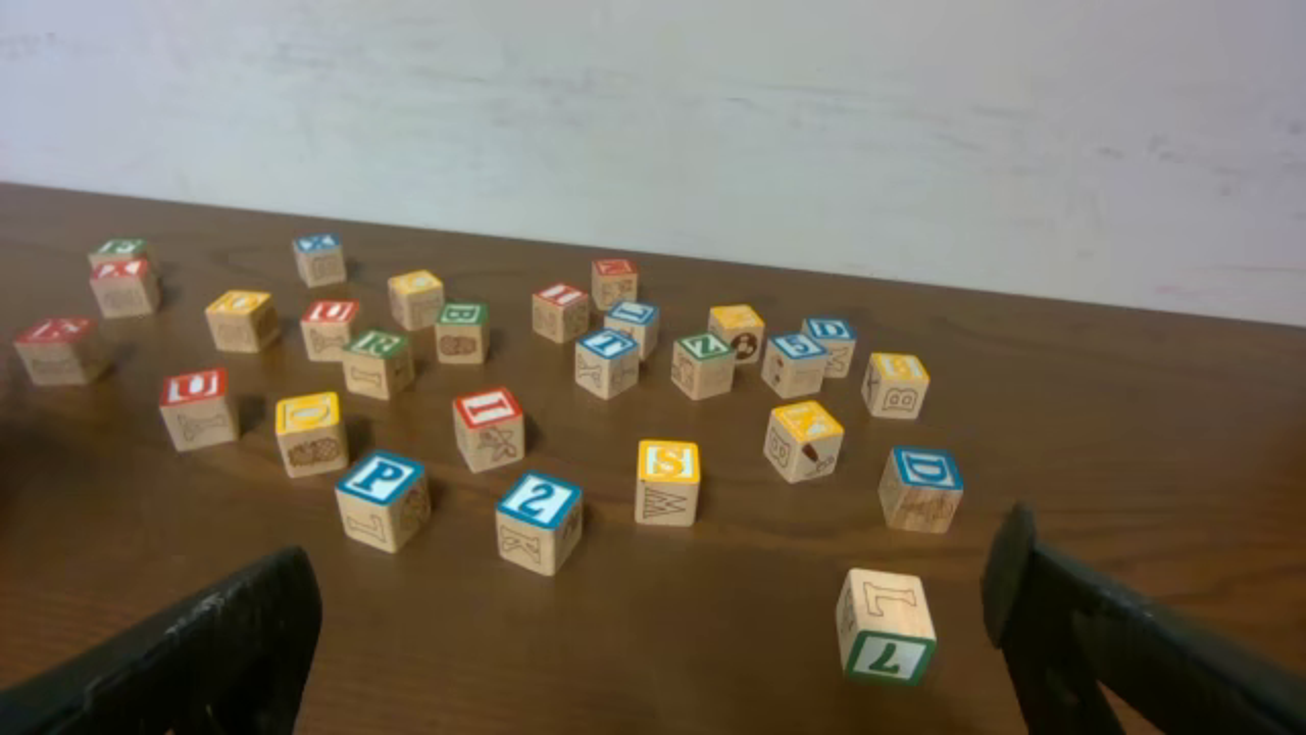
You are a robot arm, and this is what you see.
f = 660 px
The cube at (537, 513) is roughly 3.8 centimetres across.
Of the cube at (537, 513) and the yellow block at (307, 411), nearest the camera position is the cube.
